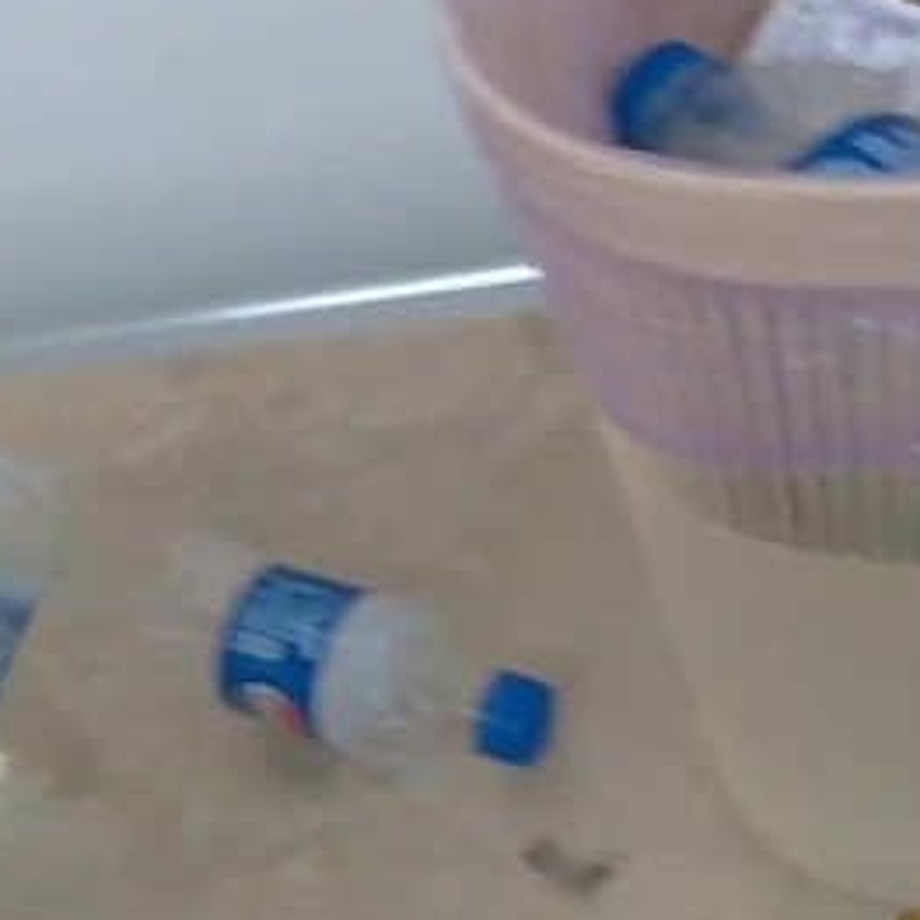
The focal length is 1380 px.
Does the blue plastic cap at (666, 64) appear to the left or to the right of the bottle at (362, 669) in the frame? Right
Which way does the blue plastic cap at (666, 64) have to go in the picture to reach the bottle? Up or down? Down
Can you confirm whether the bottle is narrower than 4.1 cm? No
